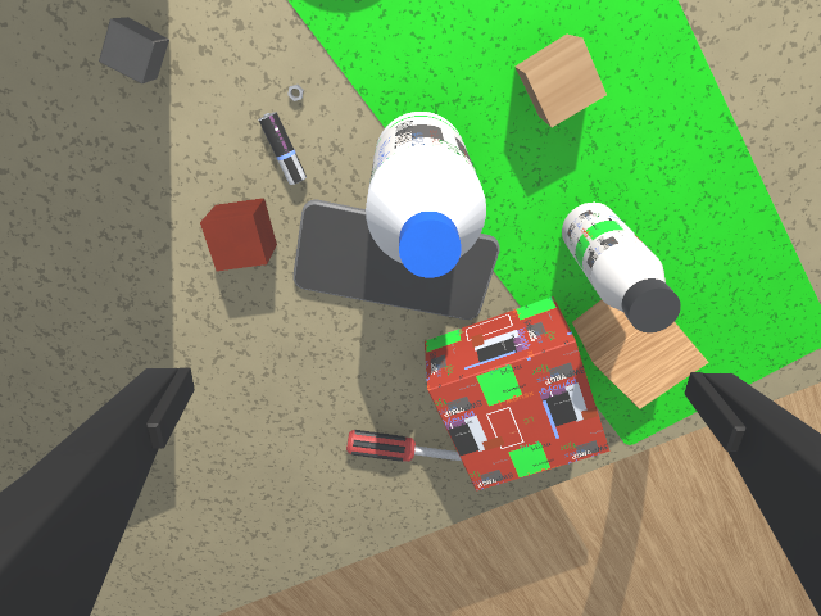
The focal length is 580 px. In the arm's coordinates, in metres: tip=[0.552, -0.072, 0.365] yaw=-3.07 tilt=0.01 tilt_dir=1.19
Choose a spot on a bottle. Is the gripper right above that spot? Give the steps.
Bottle: at (423, 195)
Where the gripper would land: (413, 102)
Offset right in the image ≈ 0.003 m
Offset up in the image ≈ -0.021 m
Image right, in the arm's axes = (cos(yaw), sin(yaw)) = (cos(-3.07), sin(-3.07)) = (-0.997, -0.072)
Image up, in the arm's axes = (-sin(yaw), cos(yaw)) = (0.072, -0.997)
Move = offset right · image right + offset up · image up = 0.003 · (-0.997, -0.072) + (-0.021) · (0.072, -0.997) = (-0.005, 0.021) m
Goal = tip + move = (0.552, -0.072) + (-0.005, 0.021) = (0.547, -0.051) m
Distance to move = √((-0.005)² + 0.021²) = 0.022 m
Lined up (within 0.02 m)? 0.022 ≥ 0.02, so no
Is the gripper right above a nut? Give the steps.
Nut: at (291, 95)
Where the gripper would land: (413, 102)
Offset right in the image ≈ -0.085 m
Offset up in the image ≈ 0.003 m
Image right, in the arm's axes = (cos(yaw), sin(yaw)) = (cos(-3.07), sin(-3.07)) = (-0.997, -0.072)
Image up, in the arm's axes = (-sin(yaw), cos(yaw)) = (0.072, -0.997)
Move = offset right · image right + offset up · image up = -0.085 · (-0.997, -0.072) + 0.003 · (0.072, -0.997) = (0.085, 0.003) m
Goal = tip + move = (0.552, -0.072) + (0.085, 0.003) = (0.637, -0.069) m
Distance to move = √(0.085² + 0.003²) = 0.085 m
Lined up (within 0.02 m)? 0.085 ≥ 0.02, so no
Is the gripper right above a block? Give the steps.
Block: at (239, 234)
Where the gripper would land: (413, 102)
Offset right in the image ≈ -0.124 m
Offset up in the image ≈ -0.087 m
Image right, in the arm's axes = (cos(yaw), sin(yaw)) = (cos(-3.07), sin(-3.07)) = (-0.997, -0.072)
Image up, in the arm's axes = (-sin(yaw), cos(yaw)) = (0.072, -0.997)
Move = offset right · image right + offset up · image up = -0.124 · (-0.997, -0.072) + (-0.087) · (0.072, -0.997) = (0.117, 0.096) m
Goal = tip + move = (0.552, -0.072) + (0.117, 0.096) = (0.669, 0.024) m
Distance to move = √(0.117² + 0.096²) = 0.151 m
Lined up (within 0.02 m)? 0.151 ≥ 0.02, so no
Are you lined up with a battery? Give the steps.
Battery: at (282, 148)
Where the gripper would land: (413, 102)
Offset right in the image ≈ -0.092 m
Offset up in the image ≈ -0.030 m
Image right, in the arm's axes = (cos(yaw), sin(yaw)) = (cos(-3.07), sin(-3.07)) = (-0.997, -0.072)
Image up, in the arm's axes = (-sin(yaw), cos(yaw)) = (0.072, -0.997)
Move = offset right · image right + offset up · image up = -0.092 · (-0.997, -0.072) + (-0.030) · (0.072, -0.997) = (0.090, 0.037) m
Goal = tip + move = (0.552, -0.072) + (0.090, 0.037) = (0.642, -0.035) m
Distance to move = √(0.090² + 0.037²) = 0.097 m
Lined up (within 0.02 m)? 0.097 ≥ 0.02, so no
